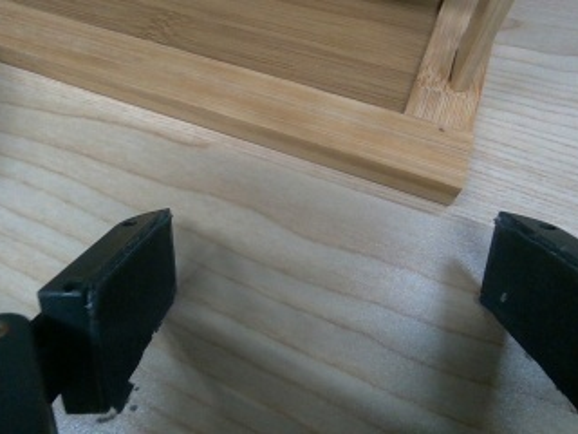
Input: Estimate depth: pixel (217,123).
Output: 12.2 centimeters
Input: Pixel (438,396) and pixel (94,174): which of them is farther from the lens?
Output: pixel (94,174)
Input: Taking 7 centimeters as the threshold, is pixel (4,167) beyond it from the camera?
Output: yes
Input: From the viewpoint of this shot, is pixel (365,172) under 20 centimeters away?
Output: yes
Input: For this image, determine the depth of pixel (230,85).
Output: 12.1 centimeters
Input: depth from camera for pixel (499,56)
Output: 13.8 centimeters
